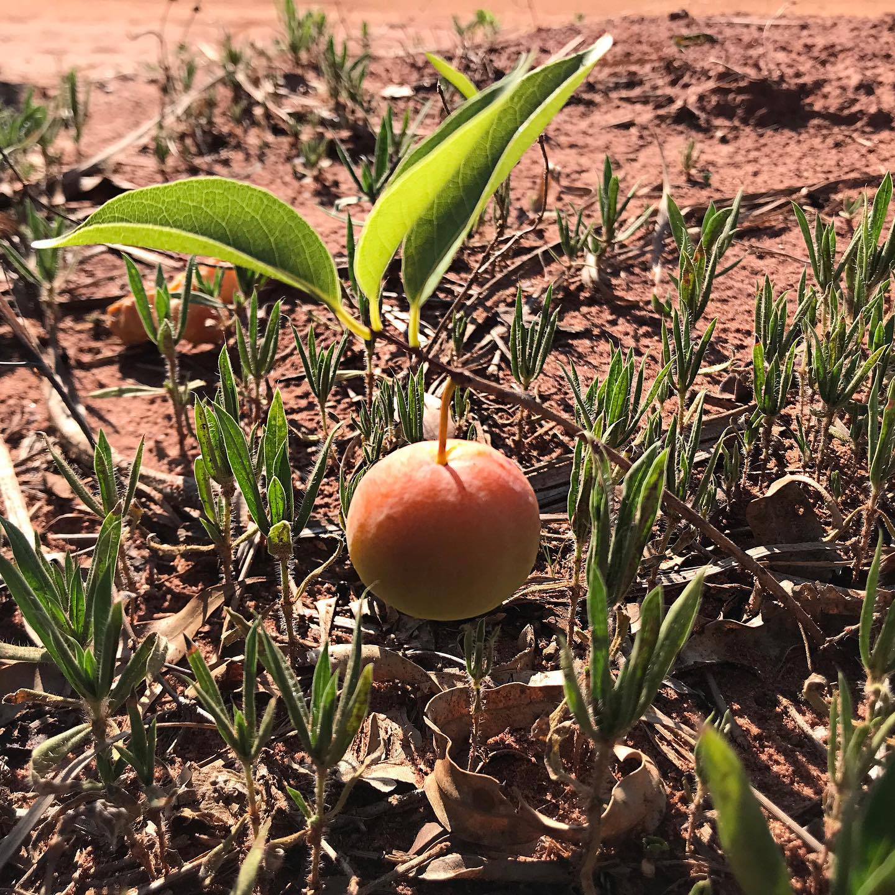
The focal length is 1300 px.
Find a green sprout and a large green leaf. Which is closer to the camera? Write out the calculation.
Green sprout: pixel (274, 488), depth: about 28.7 cm
Large green leaf: pixel (219, 234), depth: about 26.1 cm
Comparison: 26.1 < 28.7
Answer: large green leaf
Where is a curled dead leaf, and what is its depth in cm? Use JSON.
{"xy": [506, 808], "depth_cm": 27.7}
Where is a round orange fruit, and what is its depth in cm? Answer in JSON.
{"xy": [444, 530], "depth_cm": 26.7}
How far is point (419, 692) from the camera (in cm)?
31.9
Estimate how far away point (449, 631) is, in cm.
33.5
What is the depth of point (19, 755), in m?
0.31
